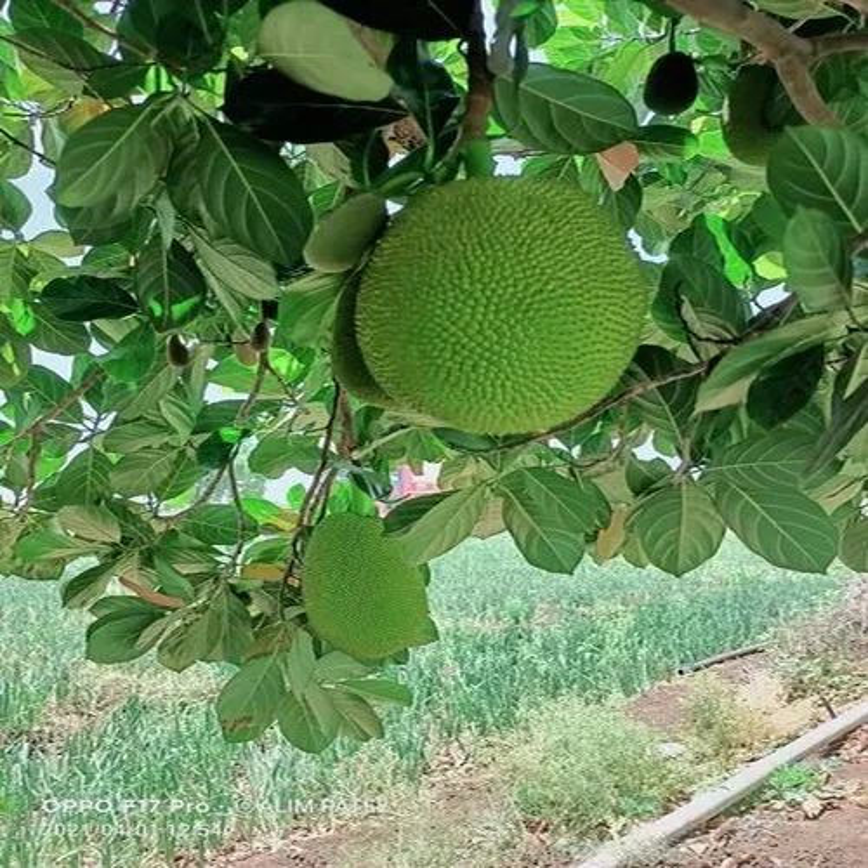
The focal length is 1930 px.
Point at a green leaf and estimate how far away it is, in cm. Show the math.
Position in the image: (764, 356)
Edge pixels: (697, 401), (842, 311)
Size in the image = sqrt((842 - 697)^2 + (401 - 311)^2) = 171 px
True size: about 15.6 cm
Distance from the camera = focal length * true size / size in the image = 1930 * 15.6 / 171 = 176.1 cm
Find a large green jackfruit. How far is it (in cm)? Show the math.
Position in the image: (499, 306)
Edge pixels: (356, 327), (644, 285)
Size in the image = sqrt((644 - 356)^2 + (327 - 285)^2) = 291 px
True size: about 24.1 cm
Distance from the camera = focal length * true size / size in the image = 1930 * 24.1 / 291 = 159.8 cm
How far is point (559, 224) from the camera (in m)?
1.601
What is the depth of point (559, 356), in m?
1.598
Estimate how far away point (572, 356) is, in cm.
160.2
